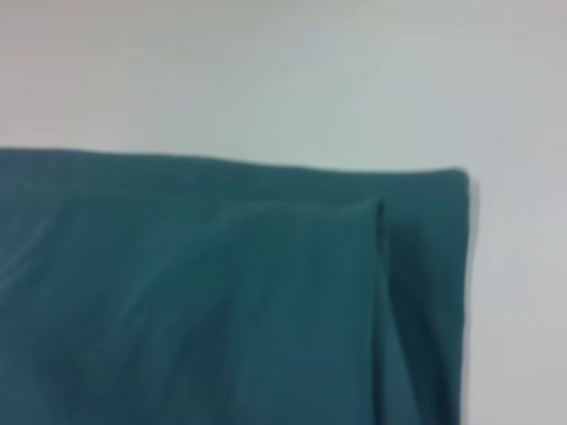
camera to the surface at x=112, y=87 distance pls
44.5 centimetres.
what depth is the surface at x=239, y=92 at
41.5 centimetres.
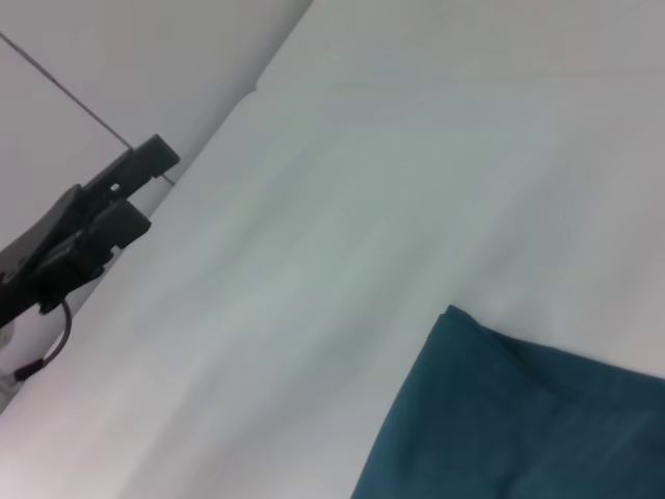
camera to the surface at x=390, y=331 distance pls
42.9 centimetres.
what depth is the surface at x=637, y=421 at
29.6 centimetres.
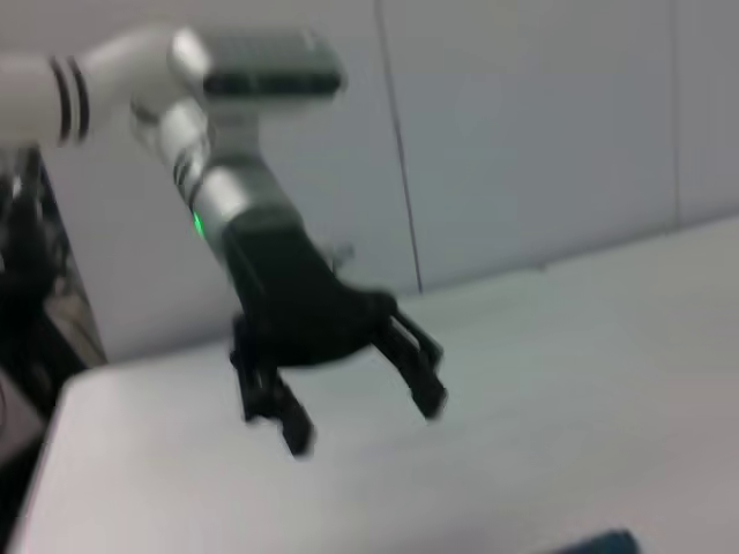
camera to the surface at x=140, y=286 distance pls
83.1 centimetres.
what depth is the surface at x=213, y=392 at
66.6 centimetres.
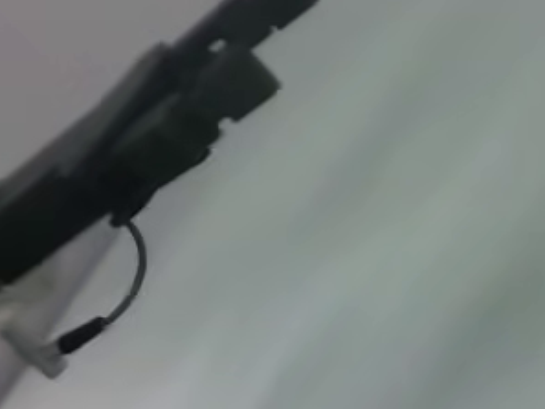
camera to the surface at x=270, y=44 distance pls
82.4 centimetres.
what depth is the surface at x=233, y=241 at
69.9 centimetres.
